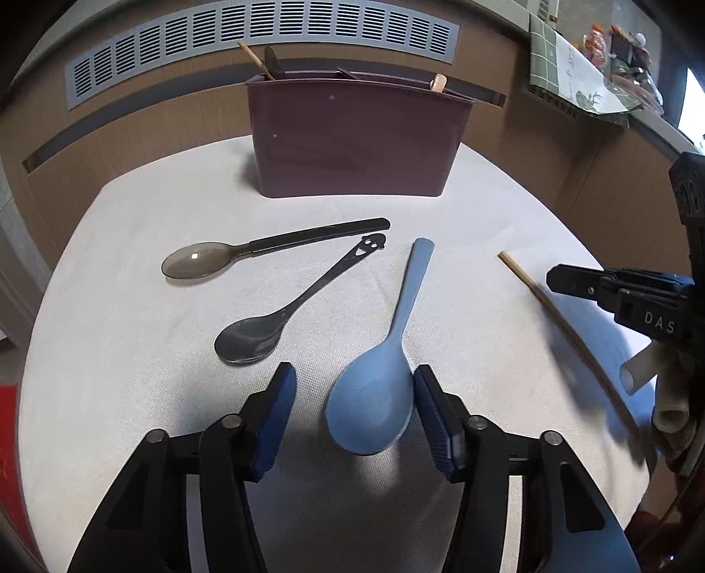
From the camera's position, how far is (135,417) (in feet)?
0.316

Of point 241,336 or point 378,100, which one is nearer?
point 241,336

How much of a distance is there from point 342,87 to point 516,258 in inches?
7.70

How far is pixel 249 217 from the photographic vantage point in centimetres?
20.0

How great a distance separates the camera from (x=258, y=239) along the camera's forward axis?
0.185 m

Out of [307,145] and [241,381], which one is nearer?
[241,381]

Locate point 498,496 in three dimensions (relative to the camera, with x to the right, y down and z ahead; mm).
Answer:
(35, 47, 45)

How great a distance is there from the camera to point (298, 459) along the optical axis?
0.100 metres

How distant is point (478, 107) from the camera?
0.375 meters

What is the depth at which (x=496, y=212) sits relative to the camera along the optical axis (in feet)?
0.813

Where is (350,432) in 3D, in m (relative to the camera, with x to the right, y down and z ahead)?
(-0.001, 0.054, 0.100)

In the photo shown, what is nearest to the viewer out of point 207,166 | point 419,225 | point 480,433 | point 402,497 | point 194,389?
point 480,433

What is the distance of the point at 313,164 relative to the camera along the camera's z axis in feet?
0.661

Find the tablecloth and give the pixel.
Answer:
(110, 331)

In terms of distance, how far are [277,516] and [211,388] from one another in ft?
0.224

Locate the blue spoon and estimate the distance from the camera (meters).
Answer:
(375,397), 0.112 meters

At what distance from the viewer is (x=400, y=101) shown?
0.543ft

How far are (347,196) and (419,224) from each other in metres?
0.069

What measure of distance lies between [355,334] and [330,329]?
13 millimetres
